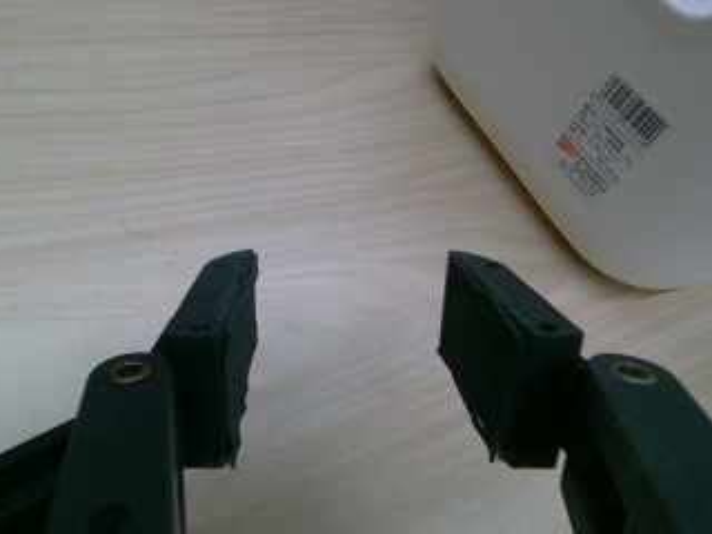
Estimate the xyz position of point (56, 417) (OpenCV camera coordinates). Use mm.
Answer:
(-79, 40, 119)

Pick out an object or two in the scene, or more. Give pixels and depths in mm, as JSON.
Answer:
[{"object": "bin", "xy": [641, 134], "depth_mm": 154}]

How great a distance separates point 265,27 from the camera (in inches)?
9.58

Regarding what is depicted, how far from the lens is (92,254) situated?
0.486 ft

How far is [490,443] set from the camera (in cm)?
8.6

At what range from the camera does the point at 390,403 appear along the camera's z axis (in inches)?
5.76

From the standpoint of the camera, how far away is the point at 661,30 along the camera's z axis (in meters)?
0.142

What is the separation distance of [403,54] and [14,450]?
0.251 meters

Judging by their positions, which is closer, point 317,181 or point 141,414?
point 141,414

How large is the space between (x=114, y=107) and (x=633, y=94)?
0.185 meters

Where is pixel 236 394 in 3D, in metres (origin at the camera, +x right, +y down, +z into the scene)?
(-0.021, 0.022, 0.082)

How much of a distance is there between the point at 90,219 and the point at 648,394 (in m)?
0.159

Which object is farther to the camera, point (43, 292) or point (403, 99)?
point (403, 99)

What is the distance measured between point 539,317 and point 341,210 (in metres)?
0.115

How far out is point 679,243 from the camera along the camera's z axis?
165mm

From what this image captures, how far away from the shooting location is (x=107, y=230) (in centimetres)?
15.4

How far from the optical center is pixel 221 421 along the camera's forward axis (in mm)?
74

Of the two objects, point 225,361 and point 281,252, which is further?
point 281,252
